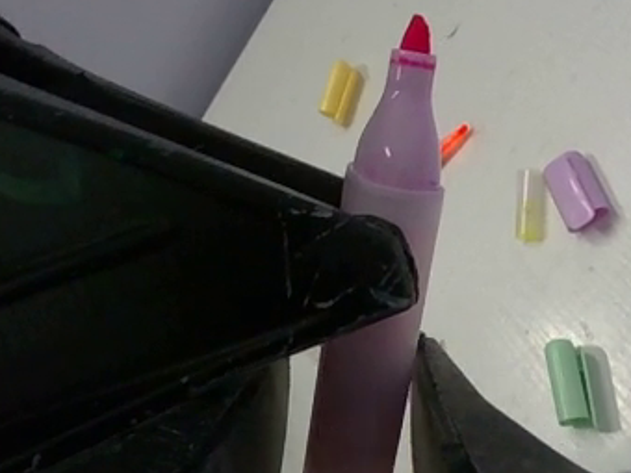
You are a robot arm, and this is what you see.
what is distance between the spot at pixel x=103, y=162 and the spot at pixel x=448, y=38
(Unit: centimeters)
41.2cm.
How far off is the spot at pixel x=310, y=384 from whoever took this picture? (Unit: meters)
0.501m.
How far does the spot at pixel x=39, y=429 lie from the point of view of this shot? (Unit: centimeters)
10.5cm.
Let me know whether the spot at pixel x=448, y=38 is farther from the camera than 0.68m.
No.
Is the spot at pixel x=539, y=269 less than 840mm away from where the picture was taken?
Yes.
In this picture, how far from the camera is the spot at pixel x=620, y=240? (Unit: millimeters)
352mm.
